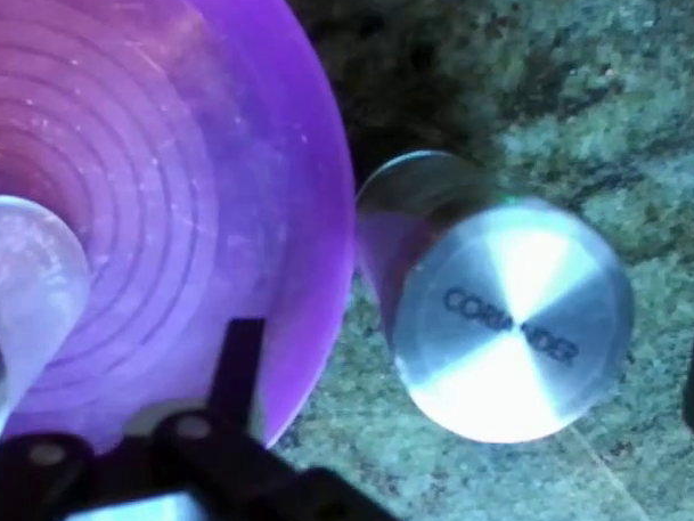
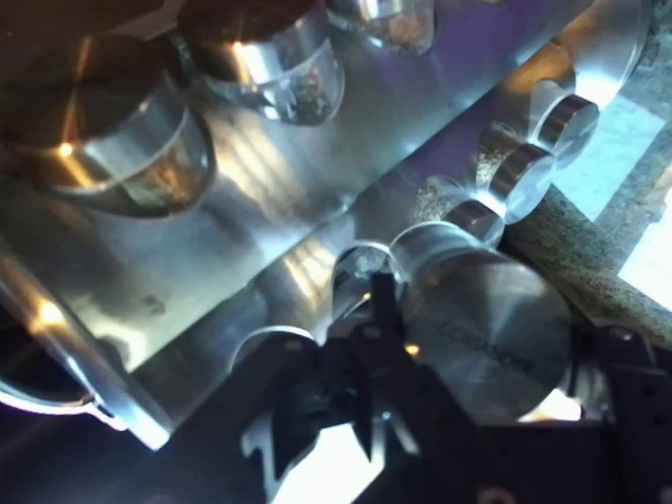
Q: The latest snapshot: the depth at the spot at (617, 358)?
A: 110 mm
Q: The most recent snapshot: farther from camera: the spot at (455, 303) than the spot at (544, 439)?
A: Yes
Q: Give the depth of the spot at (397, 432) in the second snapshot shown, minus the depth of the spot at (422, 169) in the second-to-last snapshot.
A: -108 mm
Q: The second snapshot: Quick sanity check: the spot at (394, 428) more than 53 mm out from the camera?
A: Yes
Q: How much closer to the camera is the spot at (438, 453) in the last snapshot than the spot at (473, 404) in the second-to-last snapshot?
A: 73 mm
